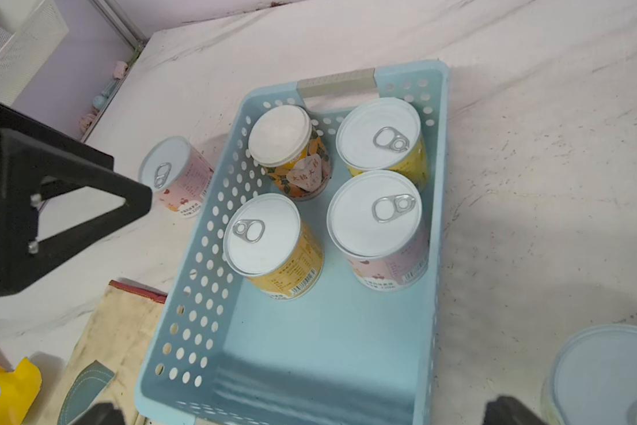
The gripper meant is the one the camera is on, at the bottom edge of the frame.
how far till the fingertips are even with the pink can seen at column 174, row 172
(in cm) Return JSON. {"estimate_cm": 34.6}
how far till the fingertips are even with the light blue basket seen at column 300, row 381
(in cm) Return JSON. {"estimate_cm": 16.6}
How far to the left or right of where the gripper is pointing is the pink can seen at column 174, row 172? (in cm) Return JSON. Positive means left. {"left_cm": 14.7}
